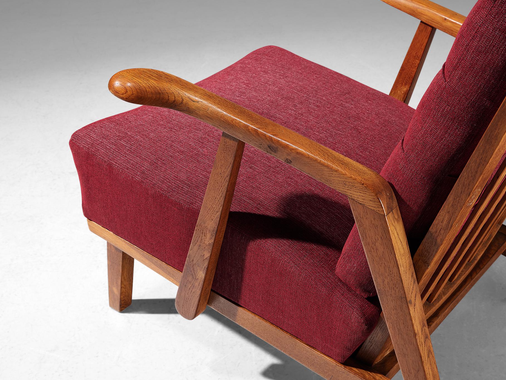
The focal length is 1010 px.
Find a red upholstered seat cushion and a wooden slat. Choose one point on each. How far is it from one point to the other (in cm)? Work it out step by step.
Red upholstered seat cushion: pixel (267, 195), depth ≈ 177.0 cm
Wooden slat: pixel (209, 229), depth ≈ 168.4 cm
Gap across the image ≈ 10.9 cm
Depth gap = 177.0 − 168.4 = 8.6 cm
Straight-line distance = √(gap across the image² + depth gap²) = √(10.9² + 8.6²) = 13.9 cm
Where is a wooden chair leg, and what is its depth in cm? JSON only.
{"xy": [120, 278], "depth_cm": 206.1}
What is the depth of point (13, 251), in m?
2.275
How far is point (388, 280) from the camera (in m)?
1.544
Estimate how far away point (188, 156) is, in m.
1.833
